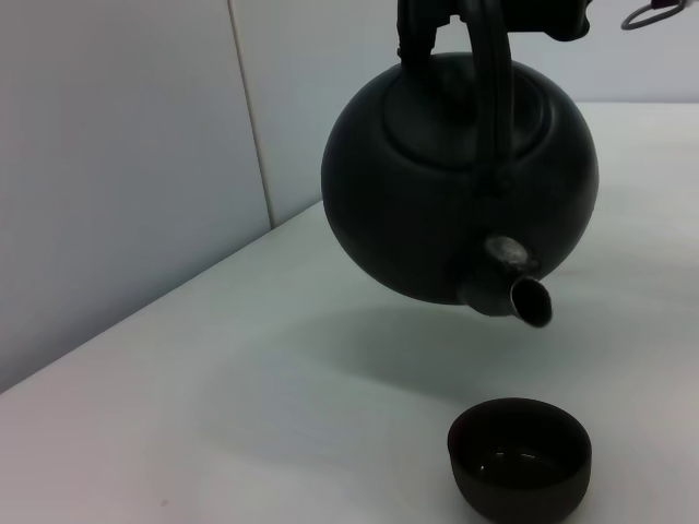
Question: How far apart, point to point, are the teapot seen at x=459, y=180 and the teacup seen at x=520, y=456?
Answer: The segment joining the teapot seen at x=459, y=180 and the teacup seen at x=520, y=456 has a length of 0.114 m.

Question: Say the depth of the teacup seen at x=520, y=456.
Answer: Looking through the camera, the teacup seen at x=520, y=456 is about 0.268 m away.

Question: What's the z-distance of the grey wall seen at x=130, y=164 from the camera?
Answer: Measured from the camera, the grey wall seen at x=130, y=164 is 0.436 m away.

Question: Depth to the spot at pixel x=199, y=292, please.
Answer: From the lens, the spot at pixel x=199, y=292 is about 0.465 m away.

Question: Depth reading at the teapot seen at x=459, y=180?
Answer: The depth of the teapot seen at x=459, y=180 is 0.246 m.

Question: Let me know the depth of the spot at pixel x=192, y=376.
Answer: The spot at pixel x=192, y=376 sits 0.369 m from the camera.

Question: How far is the spot at pixel x=199, y=292 away from the grey wall seen at x=130, y=164?
Answer: The distance of the spot at pixel x=199, y=292 from the grey wall seen at x=130, y=164 is about 0.097 m.

